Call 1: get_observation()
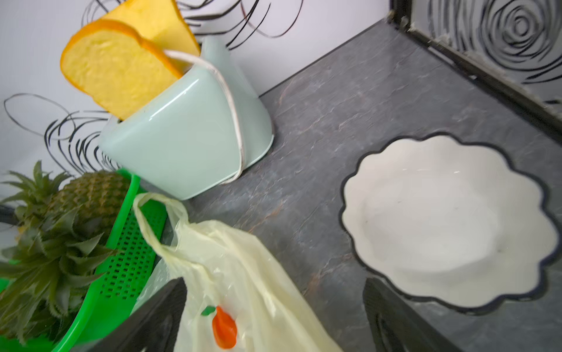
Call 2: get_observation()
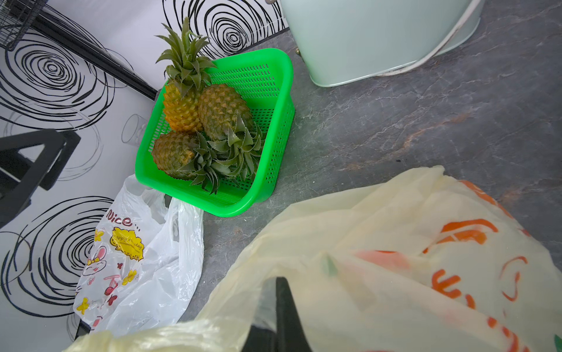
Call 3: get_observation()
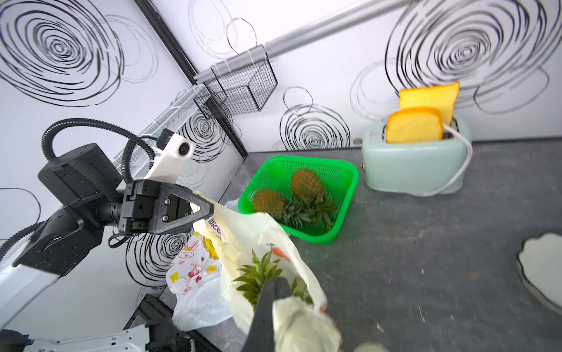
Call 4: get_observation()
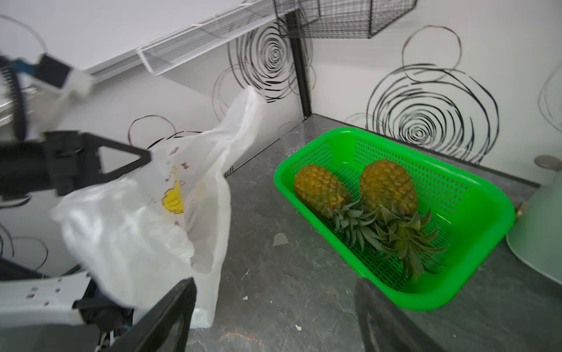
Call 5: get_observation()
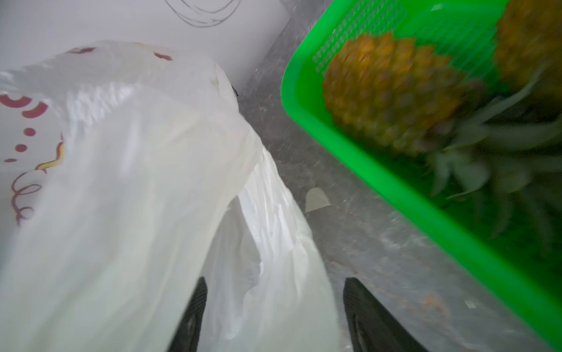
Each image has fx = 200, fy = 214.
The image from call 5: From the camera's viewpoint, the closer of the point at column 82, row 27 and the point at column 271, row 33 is the point at column 82, row 27.
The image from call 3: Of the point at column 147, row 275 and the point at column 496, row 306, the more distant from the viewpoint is the point at column 147, row 275.
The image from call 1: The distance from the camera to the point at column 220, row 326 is 23.2 cm.
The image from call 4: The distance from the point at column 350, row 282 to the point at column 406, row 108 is 47.2 cm.
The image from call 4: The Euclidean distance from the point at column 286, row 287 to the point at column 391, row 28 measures 62.2 cm.
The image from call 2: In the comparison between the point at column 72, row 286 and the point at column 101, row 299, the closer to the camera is the point at column 101, row 299.
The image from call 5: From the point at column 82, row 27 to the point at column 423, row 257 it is 59.1 cm.
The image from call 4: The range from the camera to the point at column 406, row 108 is 55.8 cm.
